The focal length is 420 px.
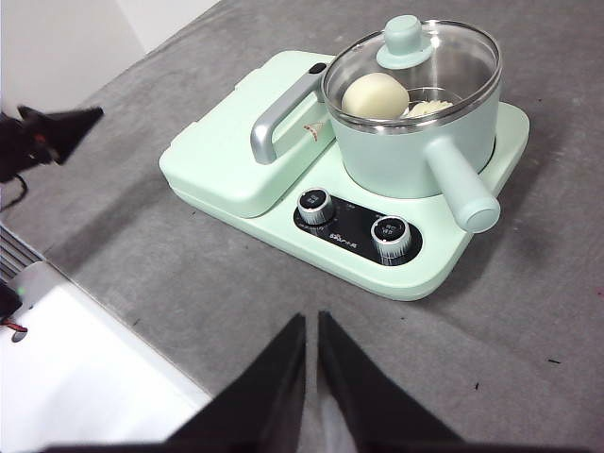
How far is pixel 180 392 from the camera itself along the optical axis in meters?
0.398

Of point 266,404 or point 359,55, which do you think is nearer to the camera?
point 266,404

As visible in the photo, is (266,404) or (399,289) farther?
(399,289)

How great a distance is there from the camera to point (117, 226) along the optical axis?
0.585 m

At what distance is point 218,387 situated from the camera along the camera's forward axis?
0.393 meters

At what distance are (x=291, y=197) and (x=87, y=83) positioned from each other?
101.7 cm

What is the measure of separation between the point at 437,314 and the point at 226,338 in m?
0.205

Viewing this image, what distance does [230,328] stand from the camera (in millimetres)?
430

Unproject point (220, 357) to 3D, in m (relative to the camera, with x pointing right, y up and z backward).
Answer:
(-0.086, -0.128, -0.413)

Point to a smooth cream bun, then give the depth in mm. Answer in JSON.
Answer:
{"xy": [375, 97], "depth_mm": 410}

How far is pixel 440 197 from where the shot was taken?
0.395 m

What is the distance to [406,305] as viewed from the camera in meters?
0.397

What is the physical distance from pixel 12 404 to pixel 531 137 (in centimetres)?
63.2

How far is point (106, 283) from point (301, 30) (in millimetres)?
589

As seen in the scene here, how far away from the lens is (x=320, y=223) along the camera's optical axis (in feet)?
1.339

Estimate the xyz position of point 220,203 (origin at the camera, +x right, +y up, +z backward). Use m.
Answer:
(-0.095, 0.023, -0.452)

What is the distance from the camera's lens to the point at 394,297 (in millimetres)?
364

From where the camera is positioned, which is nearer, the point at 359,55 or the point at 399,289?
the point at 399,289

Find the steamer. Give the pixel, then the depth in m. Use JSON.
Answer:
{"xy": [406, 152], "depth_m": 0.361}
